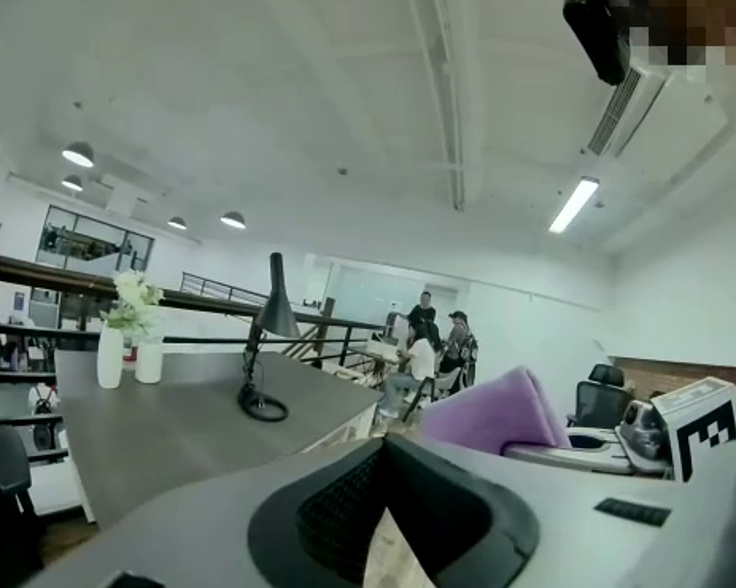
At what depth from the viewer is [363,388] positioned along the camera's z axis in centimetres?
121.9

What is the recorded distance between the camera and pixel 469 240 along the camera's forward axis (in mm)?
3875

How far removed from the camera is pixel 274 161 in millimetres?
3970

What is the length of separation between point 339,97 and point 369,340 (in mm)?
2925

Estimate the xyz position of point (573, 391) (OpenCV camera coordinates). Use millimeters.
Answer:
(3275, 1526, 2861)

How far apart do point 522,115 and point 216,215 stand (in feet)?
21.276

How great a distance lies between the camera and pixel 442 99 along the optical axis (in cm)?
202.8

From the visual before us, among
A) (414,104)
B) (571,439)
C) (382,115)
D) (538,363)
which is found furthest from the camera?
(538,363)

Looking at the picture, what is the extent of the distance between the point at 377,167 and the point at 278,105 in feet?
5.779

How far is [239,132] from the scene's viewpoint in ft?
10.666

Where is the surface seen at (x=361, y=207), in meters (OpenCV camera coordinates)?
(-0.136, -1.716, 4.620)

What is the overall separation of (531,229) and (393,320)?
2.972 m

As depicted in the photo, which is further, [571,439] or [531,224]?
[531,224]

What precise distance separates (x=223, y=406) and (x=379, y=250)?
3.928 metres

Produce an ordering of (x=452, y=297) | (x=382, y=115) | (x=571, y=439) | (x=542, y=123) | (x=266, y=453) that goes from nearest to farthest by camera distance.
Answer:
(x=571, y=439) < (x=266, y=453) < (x=542, y=123) < (x=382, y=115) < (x=452, y=297)

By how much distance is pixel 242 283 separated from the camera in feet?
16.896

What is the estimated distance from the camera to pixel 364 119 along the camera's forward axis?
2.782 m

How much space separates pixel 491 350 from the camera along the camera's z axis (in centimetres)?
349.3

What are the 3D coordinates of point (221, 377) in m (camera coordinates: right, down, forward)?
(-0.589, 0.323, 0.847)

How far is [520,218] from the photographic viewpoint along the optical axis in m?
3.666

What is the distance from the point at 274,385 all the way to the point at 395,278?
416.7 centimetres

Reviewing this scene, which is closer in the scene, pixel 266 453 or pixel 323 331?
pixel 266 453

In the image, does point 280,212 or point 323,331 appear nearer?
point 323,331
